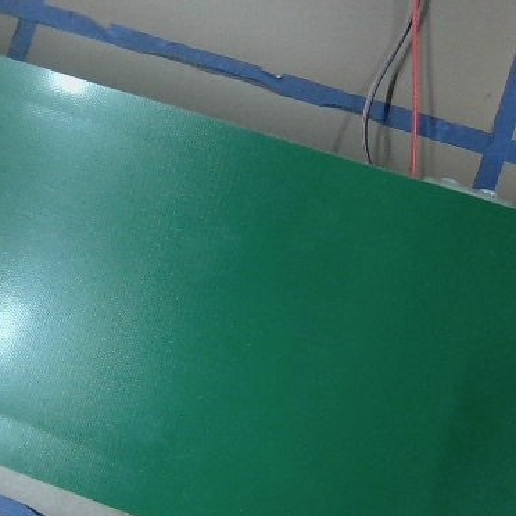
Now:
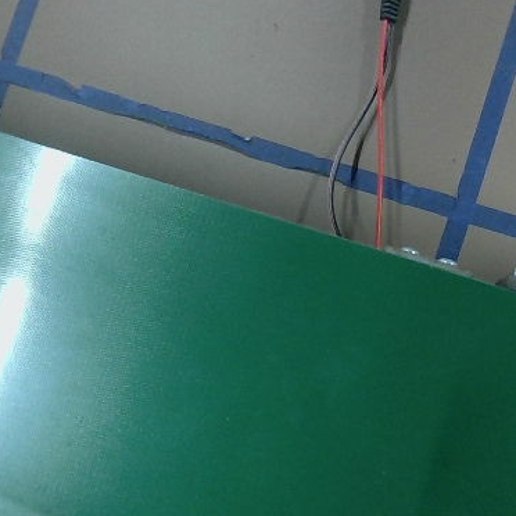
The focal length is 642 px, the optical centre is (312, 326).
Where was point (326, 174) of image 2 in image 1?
[359, 111]
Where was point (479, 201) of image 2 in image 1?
[514, 138]
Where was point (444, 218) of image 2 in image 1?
[478, 154]
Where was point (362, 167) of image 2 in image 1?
[395, 103]
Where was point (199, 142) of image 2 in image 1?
[228, 80]
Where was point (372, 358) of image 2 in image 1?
[411, 289]
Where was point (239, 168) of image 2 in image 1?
[269, 107]
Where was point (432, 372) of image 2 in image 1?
[471, 303]
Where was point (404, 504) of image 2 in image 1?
[443, 433]
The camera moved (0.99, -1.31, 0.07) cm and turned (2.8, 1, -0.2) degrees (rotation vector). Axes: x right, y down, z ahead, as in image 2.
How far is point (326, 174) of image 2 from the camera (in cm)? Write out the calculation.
Match in image 1: (359, 111)
Lens distortion: small
With the camera's turn undone = (359, 111) rotated by (-2.8, -1, 0.2) degrees = (348, 146)
Shift in y = 146 - 174 = -28 px
Pixels from centre = 146 - 326 = -180 px
Depth = (focal length * move down - pixels from centre * move ahead) / shift = (642 * (-1.31) - (-180) * 0.07) / (-28) = (-841.02 - (-12.6)) / (-28) = -828.42 / (-28) = 29.6 cm
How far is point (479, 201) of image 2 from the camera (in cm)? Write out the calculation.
Match in image 1: (514, 138)
Lens distortion: small
With the camera's turn undone = (514, 138) rotated by (-2.8, -1, 0.2) degrees = (500, 173)
Shift in y = 173 - 201 = -28 px
Pixels from centre = 173 - 326 = -153 px
Depth = (focal length * move down - pixels from centre * move ahead) / shift = (642 * (-1.31) - (-153) * 0.07) / (-28) = (-841.02 - (-10.71)) / (-28) = -830.31 / (-28) = 29.7 cm
